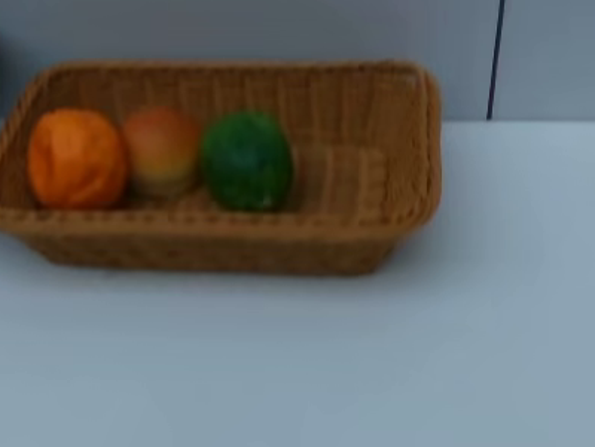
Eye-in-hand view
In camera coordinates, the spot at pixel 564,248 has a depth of 59.4 centimeters.
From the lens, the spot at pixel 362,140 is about 68.1 centimeters away.
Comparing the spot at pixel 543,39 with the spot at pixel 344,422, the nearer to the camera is the spot at pixel 344,422.
